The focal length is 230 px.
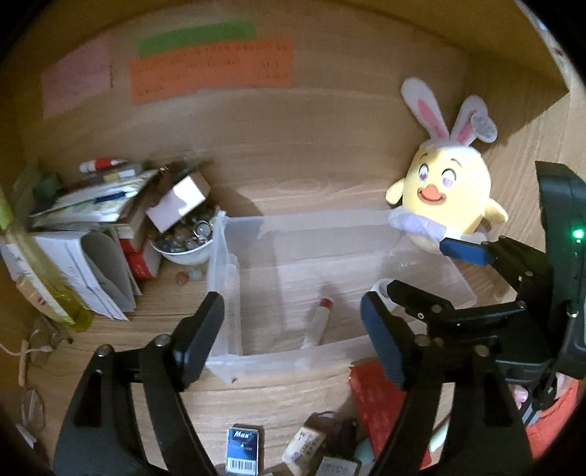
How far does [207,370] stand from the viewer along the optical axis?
187 mm

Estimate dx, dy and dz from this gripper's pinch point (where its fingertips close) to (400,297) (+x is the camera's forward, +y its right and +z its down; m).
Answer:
(0.013, 0.077, 0.009)

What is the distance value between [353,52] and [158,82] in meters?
0.255

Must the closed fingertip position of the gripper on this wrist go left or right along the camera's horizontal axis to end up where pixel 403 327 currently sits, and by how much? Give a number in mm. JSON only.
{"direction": "right", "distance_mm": 47}

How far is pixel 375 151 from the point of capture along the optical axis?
32.8 centimetres

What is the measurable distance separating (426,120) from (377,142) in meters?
0.092

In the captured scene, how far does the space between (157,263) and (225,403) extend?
0.200 metres

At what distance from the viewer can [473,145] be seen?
0.258 m

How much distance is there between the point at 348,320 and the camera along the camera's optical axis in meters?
0.239

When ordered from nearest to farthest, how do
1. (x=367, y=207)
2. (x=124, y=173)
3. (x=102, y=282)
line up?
(x=102, y=282), (x=124, y=173), (x=367, y=207)

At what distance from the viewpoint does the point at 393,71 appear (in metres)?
0.239

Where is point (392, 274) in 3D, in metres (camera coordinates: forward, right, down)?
(0.292, 0.140, 0.053)

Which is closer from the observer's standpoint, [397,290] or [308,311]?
[397,290]

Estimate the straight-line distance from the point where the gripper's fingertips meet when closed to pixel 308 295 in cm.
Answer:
14.1

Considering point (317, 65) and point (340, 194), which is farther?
point (340, 194)

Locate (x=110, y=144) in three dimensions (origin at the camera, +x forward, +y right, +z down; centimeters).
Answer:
(21.6, -25.4, -12.8)

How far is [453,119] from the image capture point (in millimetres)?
297

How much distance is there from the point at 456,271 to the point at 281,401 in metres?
0.227

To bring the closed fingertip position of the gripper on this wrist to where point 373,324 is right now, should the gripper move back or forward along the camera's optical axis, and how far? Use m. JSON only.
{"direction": "back", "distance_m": 0.034}

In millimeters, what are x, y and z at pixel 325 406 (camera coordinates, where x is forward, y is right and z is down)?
(166, 30, 160)

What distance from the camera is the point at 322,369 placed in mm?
196

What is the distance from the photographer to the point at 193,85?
0.686 feet

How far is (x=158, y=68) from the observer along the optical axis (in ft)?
0.584

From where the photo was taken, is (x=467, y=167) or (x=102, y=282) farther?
(x=467, y=167)

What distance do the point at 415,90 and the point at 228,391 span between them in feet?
1.458

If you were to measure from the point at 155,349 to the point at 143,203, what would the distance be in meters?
0.220

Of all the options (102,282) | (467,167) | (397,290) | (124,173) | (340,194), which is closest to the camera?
(397,290)
